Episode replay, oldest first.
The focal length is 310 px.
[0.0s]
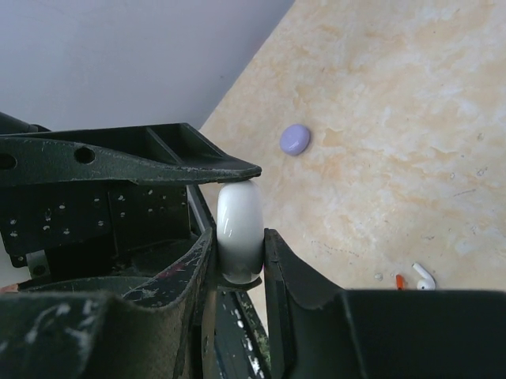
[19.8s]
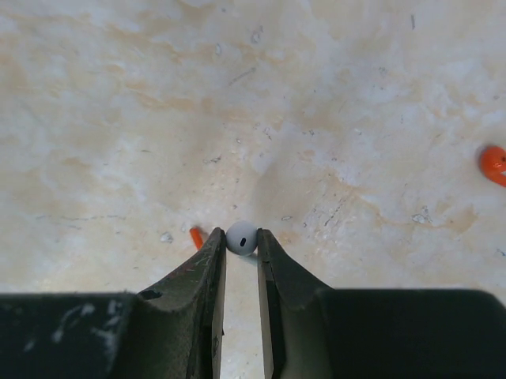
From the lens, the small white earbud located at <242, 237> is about 140 mm away.
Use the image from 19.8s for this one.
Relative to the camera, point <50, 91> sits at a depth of 206 mm.
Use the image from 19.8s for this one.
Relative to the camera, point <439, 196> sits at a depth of 196 mm.
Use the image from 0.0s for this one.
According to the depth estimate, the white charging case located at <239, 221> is 125 mm from the camera.
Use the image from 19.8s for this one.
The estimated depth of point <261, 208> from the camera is 208 mm.
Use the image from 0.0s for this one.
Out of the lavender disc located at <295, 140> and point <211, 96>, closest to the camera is the lavender disc located at <295, 140>.
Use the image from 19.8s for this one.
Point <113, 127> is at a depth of 206 mm.
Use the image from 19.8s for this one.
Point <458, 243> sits 200 mm from the camera.
